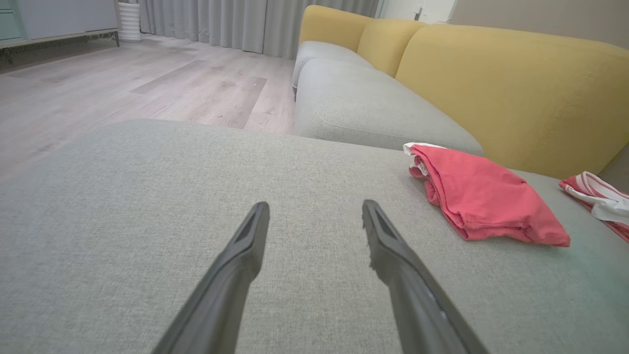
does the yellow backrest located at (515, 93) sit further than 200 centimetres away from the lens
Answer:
nope
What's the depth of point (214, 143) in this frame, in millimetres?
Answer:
roughly 361 millimetres
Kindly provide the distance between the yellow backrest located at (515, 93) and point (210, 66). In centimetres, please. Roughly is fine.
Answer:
roughly 240 centimetres
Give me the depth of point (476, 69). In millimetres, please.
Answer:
roughly 875 millimetres
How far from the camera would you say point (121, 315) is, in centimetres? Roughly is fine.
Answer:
roughly 16 centimetres
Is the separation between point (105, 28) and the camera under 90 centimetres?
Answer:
nope
